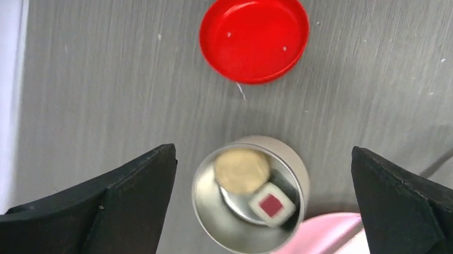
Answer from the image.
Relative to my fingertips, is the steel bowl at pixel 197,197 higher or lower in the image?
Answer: lower
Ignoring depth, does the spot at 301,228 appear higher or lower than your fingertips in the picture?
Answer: lower
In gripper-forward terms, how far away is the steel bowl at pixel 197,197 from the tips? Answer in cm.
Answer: 6
